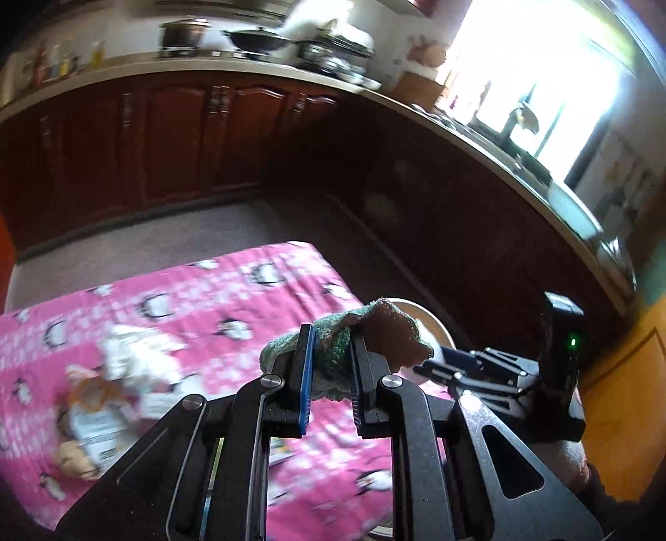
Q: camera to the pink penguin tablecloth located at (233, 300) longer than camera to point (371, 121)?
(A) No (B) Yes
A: (A)
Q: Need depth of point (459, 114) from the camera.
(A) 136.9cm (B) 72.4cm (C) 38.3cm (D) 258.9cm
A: (A)
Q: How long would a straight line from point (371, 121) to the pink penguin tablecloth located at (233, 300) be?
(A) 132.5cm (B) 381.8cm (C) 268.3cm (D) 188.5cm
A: (A)
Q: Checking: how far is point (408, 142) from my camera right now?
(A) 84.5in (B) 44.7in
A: (B)
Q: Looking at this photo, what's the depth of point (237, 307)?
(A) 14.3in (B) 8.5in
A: (A)
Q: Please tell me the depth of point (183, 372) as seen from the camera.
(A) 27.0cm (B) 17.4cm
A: (A)
